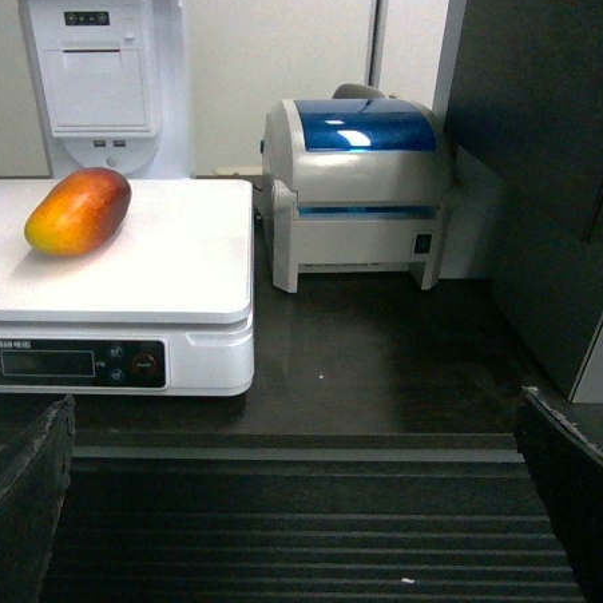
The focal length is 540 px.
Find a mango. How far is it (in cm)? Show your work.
Location: (82, 214)
Opposite edges: (52, 190), (108, 237)
Apparent size = √((108 − 52)² + (237 − 190)²) = 73 px
Physical size ≈ 5.7 cm
Depth = focal length × physical size / apparent size = 540 × 5.7 / 73 = 42.2 cm
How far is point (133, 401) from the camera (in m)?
0.42
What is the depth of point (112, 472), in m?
0.41
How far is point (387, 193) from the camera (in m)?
0.51
